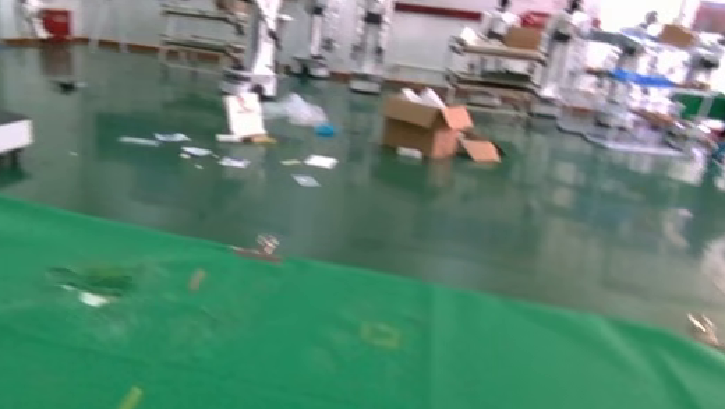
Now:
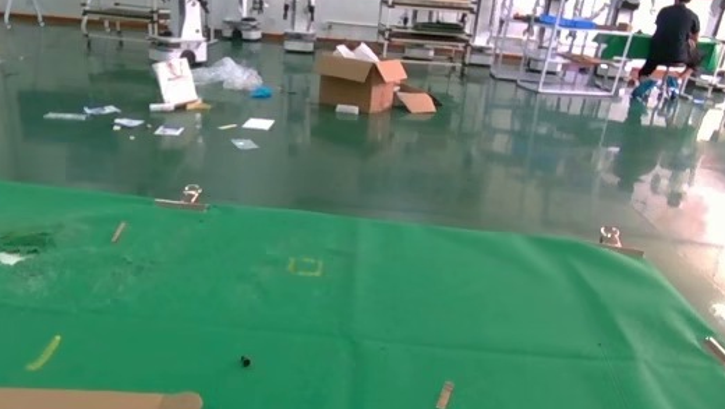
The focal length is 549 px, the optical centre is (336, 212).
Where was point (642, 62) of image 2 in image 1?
[719, 123]
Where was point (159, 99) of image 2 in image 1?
[226, 130]
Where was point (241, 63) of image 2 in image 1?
[308, 99]
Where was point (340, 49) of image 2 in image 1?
[407, 92]
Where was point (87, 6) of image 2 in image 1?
[167, 37]
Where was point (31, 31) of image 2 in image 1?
[114, 57]
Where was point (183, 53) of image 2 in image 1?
[253, 87]
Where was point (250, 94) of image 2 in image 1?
[314, 130]
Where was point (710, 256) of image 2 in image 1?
out of view
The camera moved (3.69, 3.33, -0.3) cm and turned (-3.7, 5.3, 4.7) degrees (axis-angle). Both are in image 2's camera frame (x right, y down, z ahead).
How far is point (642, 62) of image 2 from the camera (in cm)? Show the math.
Same point in image 1: (719, 123)
Lens distortion: small
Corrected for the turn = (719, 123) rotated by (3.7, -5.3, -4.7) degrees = (643, 64)
Disparity in y = 64 − 62 = 2 px, too small to triangulate
Depth ≈ 526.8 cm
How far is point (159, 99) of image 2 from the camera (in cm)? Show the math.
Same point in image 1: (226, 130)
Lens distortion: small
Corrected for the turn = (226, 130) rotated by (3.7, -5.3, -4.7) degrees = (162, 103)
Disparity in y = 103 − 99 = 4 px, too small to triangulate
Depth ≈ 410.5 cm
